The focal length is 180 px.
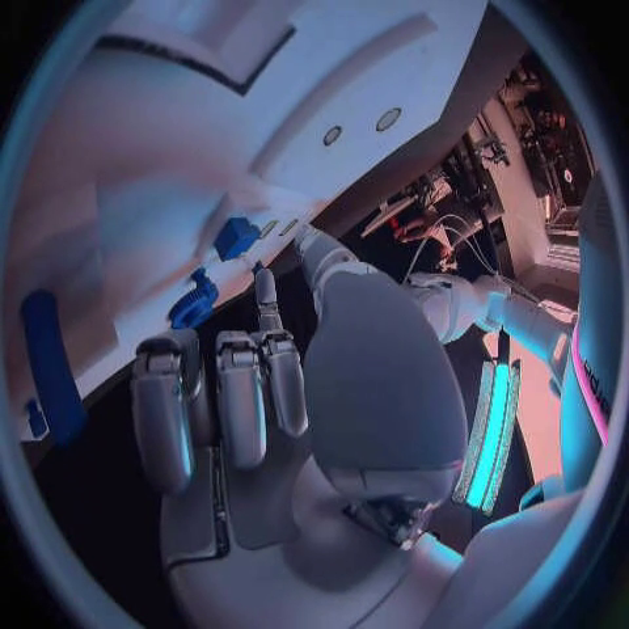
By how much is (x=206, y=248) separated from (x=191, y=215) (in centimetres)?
2.8

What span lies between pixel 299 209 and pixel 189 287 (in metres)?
0.122

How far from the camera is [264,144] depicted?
70 millimetres

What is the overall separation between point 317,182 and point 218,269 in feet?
0.379

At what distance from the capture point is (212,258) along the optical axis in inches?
5.36

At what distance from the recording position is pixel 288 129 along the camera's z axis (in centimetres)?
6.6

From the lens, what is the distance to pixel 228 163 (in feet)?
0.218

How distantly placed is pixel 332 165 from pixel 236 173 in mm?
75

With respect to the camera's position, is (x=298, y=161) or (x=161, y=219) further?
(x=298, y=161)

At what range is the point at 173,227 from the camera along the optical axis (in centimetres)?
7.3

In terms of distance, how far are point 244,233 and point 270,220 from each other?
1.91 inches

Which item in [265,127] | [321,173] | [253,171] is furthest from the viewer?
[321,173]

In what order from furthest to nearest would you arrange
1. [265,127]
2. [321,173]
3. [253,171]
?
[321,173]
[253,171]
[265,127]

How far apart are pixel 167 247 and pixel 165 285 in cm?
4.2

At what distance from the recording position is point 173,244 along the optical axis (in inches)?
3.27

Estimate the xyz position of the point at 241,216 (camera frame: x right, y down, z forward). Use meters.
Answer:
(-0.044, -0.051, 0.103)

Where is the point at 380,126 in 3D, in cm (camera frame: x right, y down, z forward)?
(5.0, -10.8, 9.2)

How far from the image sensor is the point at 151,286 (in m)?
0.093

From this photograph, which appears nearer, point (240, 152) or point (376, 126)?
point (240, 152)

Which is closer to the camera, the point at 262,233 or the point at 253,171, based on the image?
the point at 253,171

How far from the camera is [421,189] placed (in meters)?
1.042

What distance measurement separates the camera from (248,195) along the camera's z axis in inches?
3.73

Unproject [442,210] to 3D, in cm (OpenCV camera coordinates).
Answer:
(97.4, -62.0, 99.7)
